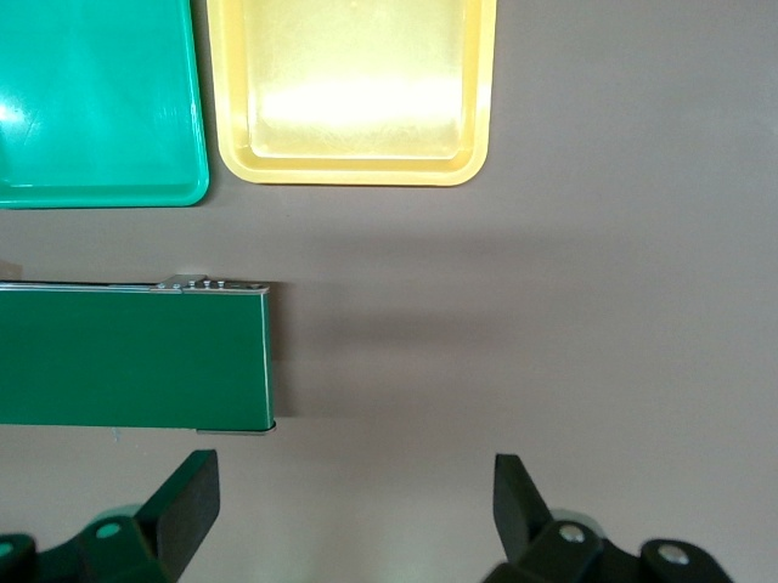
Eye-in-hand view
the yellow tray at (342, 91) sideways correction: 0.04 metres left
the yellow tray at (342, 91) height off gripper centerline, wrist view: 0.23 metres up
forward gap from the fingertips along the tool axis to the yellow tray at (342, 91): 0.34 metres
